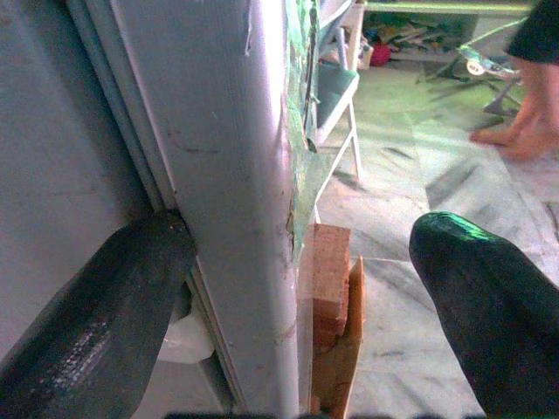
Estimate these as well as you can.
Estimate the distance between the camera and the fridge door at (231, 175). I need it in centimeters. Tell me briefly.

I'd say 8.1 centimeters.

Tell which is farther away: the point at (334, 243) or the point at (48, 208). Tell me briefly.

My answer is the point at (334, 243).

the depth at the point at (165, 113) (centimeters)? Tell me briefly.

That's 7.2 centimeters.

Could you estimate how far the point at (166, 199) is from the camera (centimeters)? Tell me briefly.

About 9.0 centimeters.

